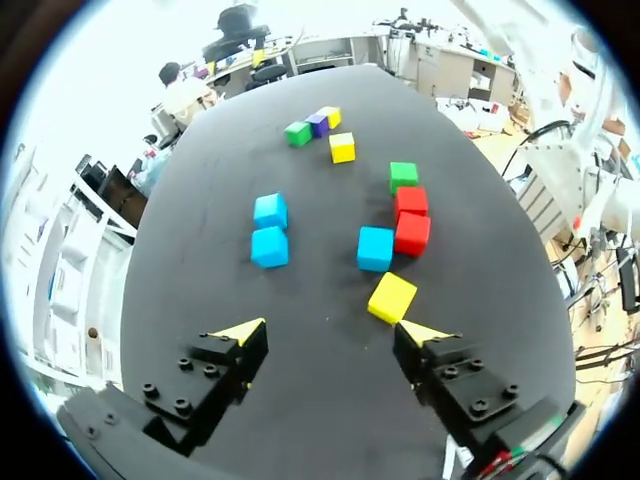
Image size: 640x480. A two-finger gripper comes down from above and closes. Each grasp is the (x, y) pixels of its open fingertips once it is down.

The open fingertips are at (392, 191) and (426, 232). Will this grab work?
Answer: No

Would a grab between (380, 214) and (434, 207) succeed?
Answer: Yes

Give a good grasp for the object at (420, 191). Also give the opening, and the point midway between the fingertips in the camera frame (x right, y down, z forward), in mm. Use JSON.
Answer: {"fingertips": [[353, 231], [433, 236]], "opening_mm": 86, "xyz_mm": [68, -11, 212]}

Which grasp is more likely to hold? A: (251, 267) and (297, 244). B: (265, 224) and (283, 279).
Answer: A

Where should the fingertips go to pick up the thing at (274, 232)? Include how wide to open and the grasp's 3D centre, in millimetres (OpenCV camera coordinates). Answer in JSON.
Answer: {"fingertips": [[243, 253], [306, 244]], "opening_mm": 76, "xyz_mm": [-62, 5, 225]}

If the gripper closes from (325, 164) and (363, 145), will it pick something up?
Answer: Yes

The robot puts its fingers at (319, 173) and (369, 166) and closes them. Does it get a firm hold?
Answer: No

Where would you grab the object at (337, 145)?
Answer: [[324, 155], [360, 150]]

